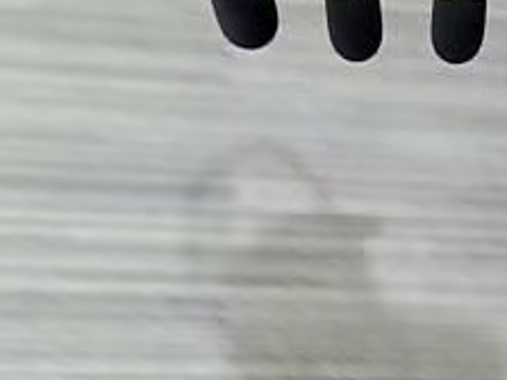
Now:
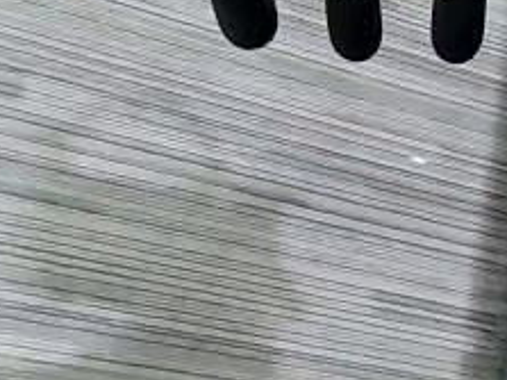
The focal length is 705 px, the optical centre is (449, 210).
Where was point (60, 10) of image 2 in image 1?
[250, 121]
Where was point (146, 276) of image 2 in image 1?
[376, 340]
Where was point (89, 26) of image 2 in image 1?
[277, 128]
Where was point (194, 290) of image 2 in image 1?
[419, 344]
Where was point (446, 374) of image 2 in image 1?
out of view
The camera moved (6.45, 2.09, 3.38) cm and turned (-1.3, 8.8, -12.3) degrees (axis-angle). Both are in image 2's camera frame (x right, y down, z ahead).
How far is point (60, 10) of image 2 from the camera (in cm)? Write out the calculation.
Same point in image 1: (250, 121)
Lens distortion: small
Corrected for the turn = (250, 121) rotated by (1.3, -8.8, 12.3) degrees = (154, 45)
Parallax in x = 154 - 60 = 94 px
Pixels from centre = 154 - 449 = -295 px
Depth = (focal length · move right - pixels from centre · move ahead) / parallax = (705 · 6.45 - (-295) · 3.38) / 94 = (4547.25 - (-997.1)) / 94 = 5544.35 / 94 = 59.0 cm
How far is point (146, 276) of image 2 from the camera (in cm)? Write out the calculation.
Same point in image 1: (376, 340)
Lens distortion: small
Corrected for the turn = (376, 340) rotated by (1.3, -8.8, 12.3) degrees = (240, 297)
Parallax in x = 240 - 146 = 94 px
Pixels from centre = 240 - 449 = -209 px
Depth = (focal length · move right - pixels from centre · move ahead) / parallax = (705 · 6.45 - (-209) · 3.38) / 94 = (4547.25 - (-706.42)) / 94 = 5253.67 / 94 = 55.9 cm
